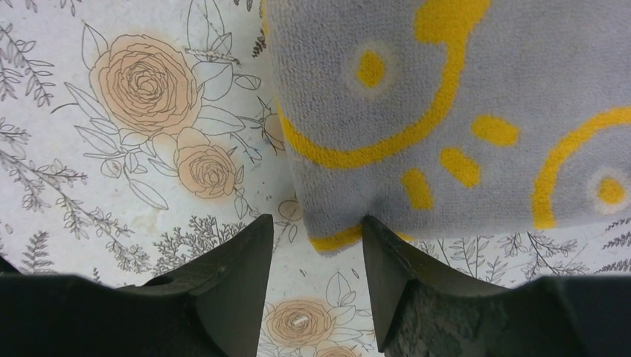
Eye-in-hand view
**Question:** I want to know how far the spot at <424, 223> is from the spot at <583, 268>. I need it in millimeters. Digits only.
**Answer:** 118

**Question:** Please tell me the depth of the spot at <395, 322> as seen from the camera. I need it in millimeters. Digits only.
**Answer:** 82

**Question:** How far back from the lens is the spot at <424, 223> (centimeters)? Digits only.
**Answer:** 14.1

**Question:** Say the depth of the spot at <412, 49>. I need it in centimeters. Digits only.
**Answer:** 11.2

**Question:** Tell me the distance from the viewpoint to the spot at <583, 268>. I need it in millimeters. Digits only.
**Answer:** 183

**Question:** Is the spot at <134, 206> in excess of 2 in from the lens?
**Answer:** yep

